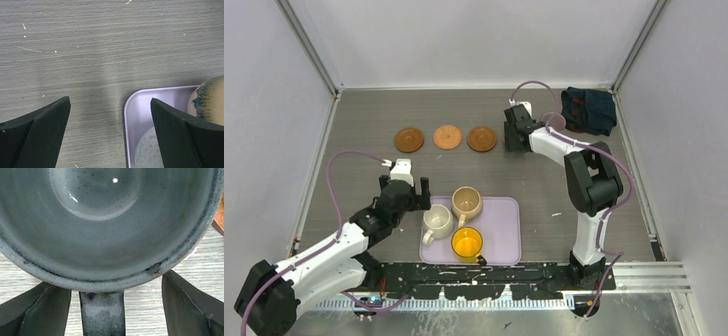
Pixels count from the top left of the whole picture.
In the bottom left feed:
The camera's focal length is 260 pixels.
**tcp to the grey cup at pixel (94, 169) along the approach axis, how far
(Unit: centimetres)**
2.6 cm

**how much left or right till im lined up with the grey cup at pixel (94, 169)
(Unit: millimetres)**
10 mm left

